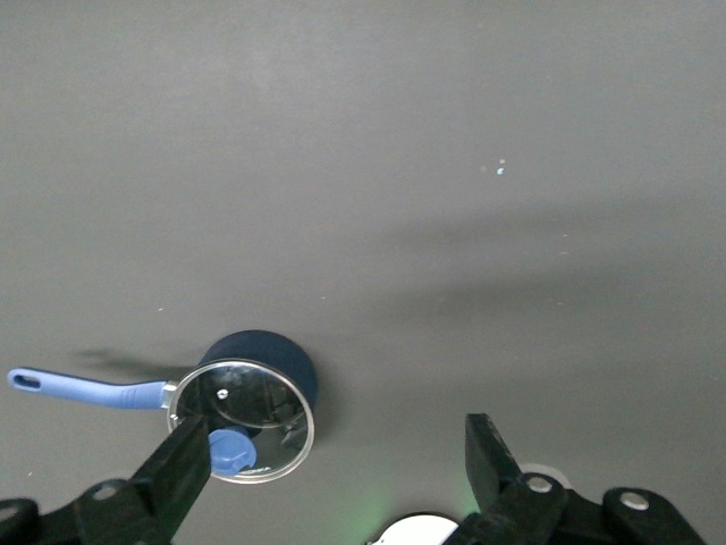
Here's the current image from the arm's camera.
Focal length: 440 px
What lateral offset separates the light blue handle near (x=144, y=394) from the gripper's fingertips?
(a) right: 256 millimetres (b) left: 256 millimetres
(b)
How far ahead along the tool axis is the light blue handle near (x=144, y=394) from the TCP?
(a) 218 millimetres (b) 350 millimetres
(b)
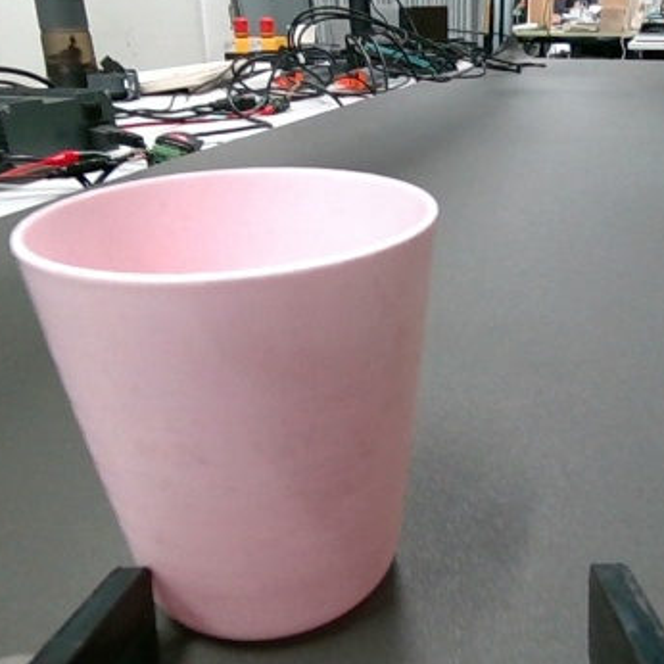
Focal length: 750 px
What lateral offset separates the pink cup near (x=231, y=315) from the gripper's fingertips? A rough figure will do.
left: 16 millimetres
